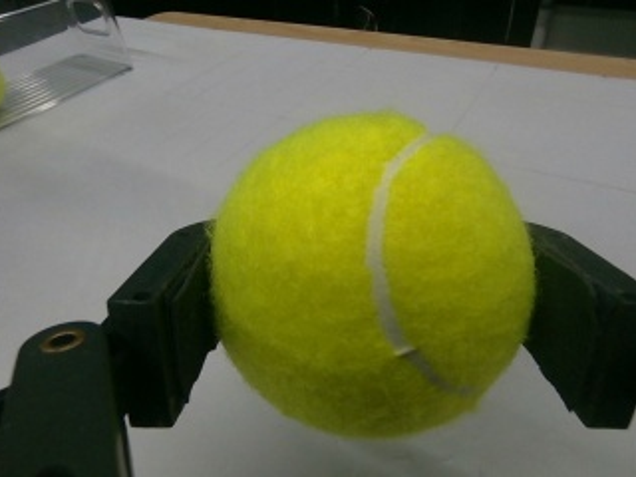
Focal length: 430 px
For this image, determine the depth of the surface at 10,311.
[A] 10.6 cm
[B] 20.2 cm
B
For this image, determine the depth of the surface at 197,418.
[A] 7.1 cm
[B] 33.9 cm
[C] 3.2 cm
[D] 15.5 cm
D
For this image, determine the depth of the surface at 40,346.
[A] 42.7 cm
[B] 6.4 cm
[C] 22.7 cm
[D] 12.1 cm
B
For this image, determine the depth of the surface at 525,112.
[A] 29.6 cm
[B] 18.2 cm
A
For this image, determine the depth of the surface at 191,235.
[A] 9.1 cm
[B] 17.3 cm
A
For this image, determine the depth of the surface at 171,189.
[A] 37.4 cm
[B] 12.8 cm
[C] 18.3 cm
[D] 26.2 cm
D
